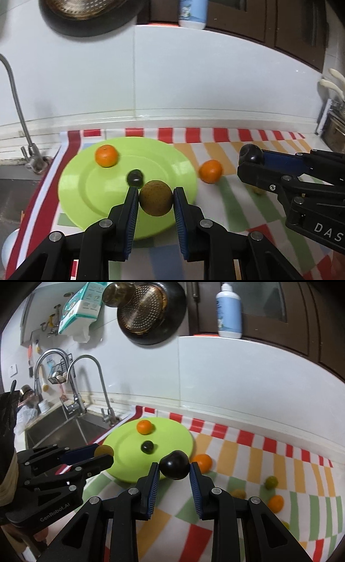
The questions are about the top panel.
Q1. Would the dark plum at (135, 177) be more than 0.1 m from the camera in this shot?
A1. yes

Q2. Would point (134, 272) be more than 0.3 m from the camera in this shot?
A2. no

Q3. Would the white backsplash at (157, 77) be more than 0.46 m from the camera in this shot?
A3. no

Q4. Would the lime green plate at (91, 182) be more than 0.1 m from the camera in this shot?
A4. yes

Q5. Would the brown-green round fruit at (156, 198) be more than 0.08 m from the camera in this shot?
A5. yes

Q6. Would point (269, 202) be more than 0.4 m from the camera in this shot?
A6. no

